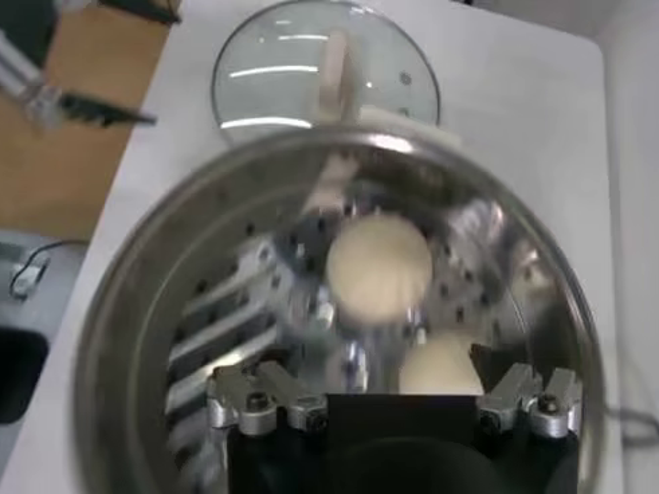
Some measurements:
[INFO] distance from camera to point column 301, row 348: 30.6 cm
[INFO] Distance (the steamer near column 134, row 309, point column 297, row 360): 10.7 cm
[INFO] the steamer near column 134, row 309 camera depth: 27.3 cm
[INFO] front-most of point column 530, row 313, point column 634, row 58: Point column 530, row 313
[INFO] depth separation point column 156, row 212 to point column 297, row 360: 4.5 cm
